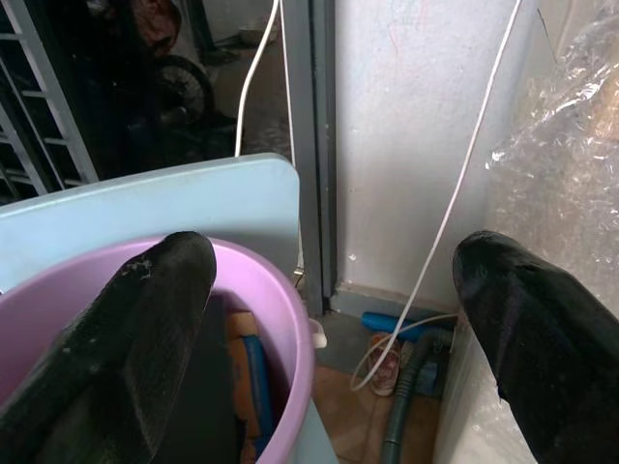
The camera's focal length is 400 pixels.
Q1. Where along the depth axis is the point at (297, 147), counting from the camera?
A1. ~83.8 cm

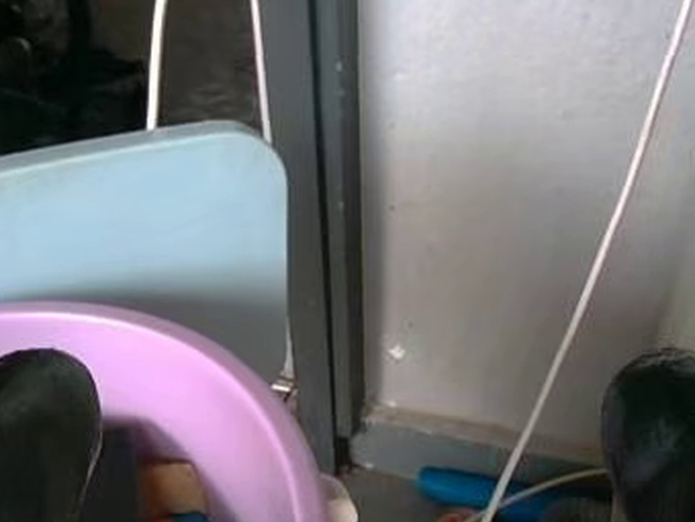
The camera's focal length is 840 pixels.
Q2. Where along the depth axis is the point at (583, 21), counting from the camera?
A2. ~77.1 cm

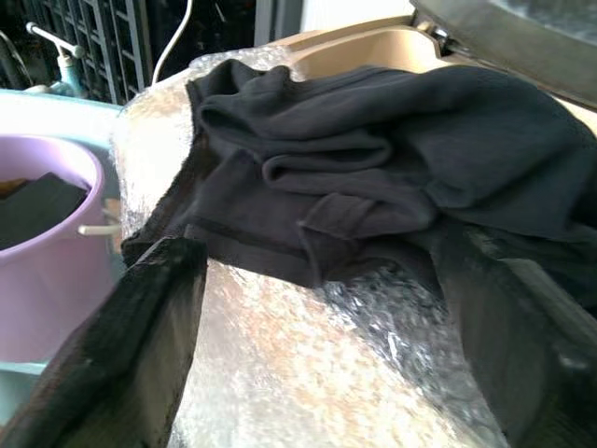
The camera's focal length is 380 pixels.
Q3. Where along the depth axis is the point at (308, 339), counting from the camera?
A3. ~18.4 cm

